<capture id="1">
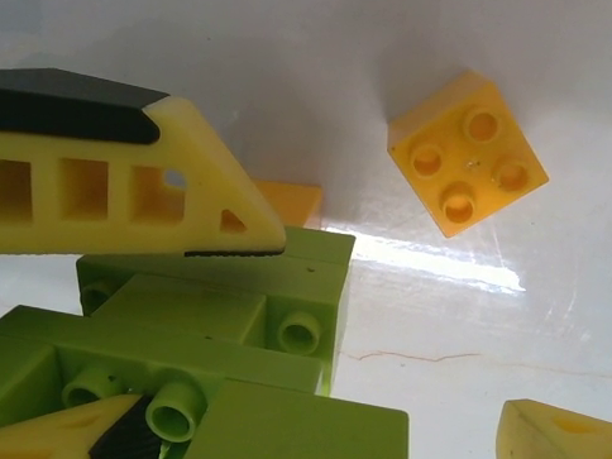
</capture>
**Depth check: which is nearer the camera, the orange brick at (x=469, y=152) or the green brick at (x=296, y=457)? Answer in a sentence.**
The green brick is the nearer one.

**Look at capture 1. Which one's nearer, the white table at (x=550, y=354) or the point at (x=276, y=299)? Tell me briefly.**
The point at (x=276, y=299).

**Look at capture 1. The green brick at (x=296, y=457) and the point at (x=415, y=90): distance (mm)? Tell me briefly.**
About 126 millimetres.

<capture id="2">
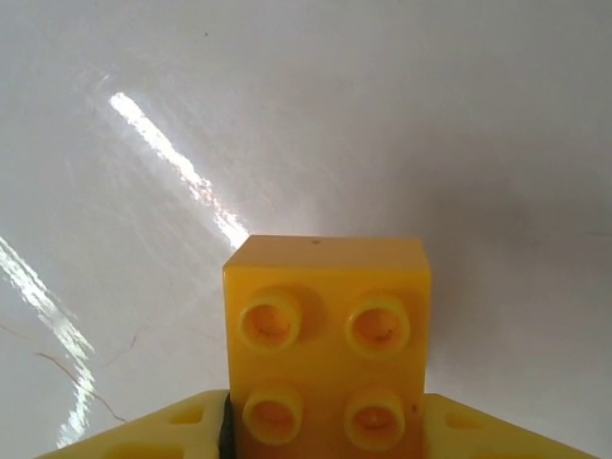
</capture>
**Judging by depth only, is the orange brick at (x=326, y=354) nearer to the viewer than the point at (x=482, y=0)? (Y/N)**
Y

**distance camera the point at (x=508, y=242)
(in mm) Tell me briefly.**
Estimated at 125 millimetres.

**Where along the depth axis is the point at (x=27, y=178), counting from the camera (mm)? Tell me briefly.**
157 millimetres.

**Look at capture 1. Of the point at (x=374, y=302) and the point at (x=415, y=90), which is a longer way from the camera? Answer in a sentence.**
The point at (x=374, y=302) is deeper.

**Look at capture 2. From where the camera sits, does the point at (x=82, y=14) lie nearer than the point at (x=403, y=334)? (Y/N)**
N

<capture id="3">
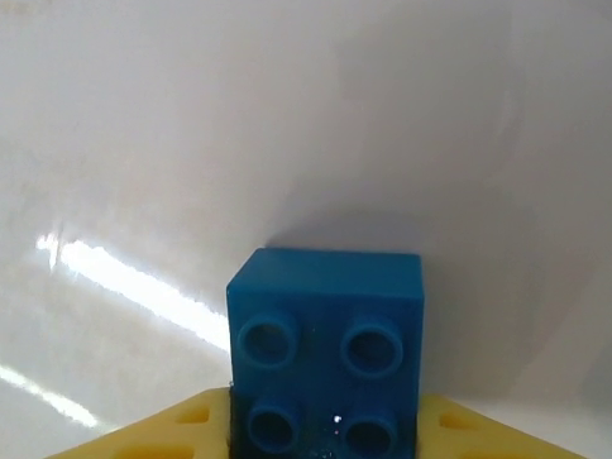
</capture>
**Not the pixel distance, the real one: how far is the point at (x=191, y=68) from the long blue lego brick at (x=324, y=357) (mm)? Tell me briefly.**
Around 56 millimetres.

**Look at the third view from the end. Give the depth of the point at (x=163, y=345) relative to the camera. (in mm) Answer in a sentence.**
The point at (x=163, y=345) sits about 92 millimetres away.

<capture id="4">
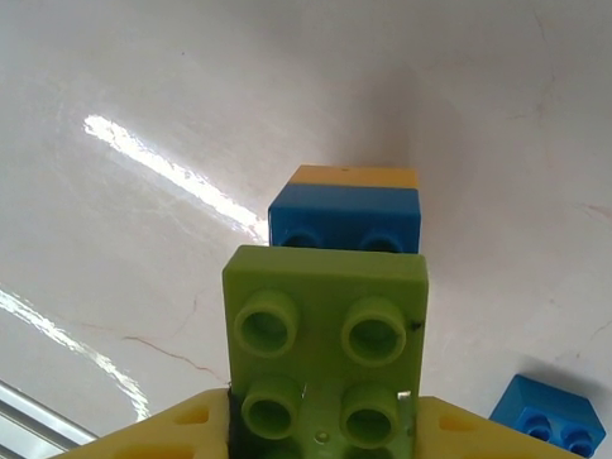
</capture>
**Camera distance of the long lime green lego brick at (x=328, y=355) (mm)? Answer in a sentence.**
I'd estimate 77 millimetres.

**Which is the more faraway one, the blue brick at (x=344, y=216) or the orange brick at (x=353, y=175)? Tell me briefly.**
The orange brick, by depth.

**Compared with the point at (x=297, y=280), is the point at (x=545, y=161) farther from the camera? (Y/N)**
Y

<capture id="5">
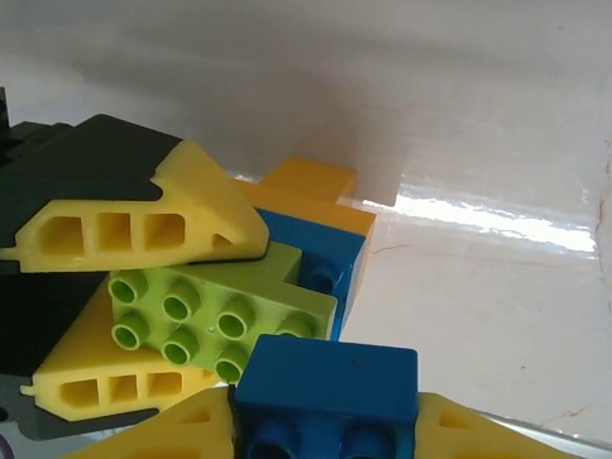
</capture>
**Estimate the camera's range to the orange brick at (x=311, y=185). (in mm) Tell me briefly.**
196 millimetres.

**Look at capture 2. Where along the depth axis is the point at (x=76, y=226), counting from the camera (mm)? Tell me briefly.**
157 millimetres or so.

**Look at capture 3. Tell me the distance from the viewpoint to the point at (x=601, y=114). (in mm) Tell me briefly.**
Close to 79 millimetres.

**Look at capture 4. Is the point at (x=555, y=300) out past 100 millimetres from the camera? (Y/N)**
Y

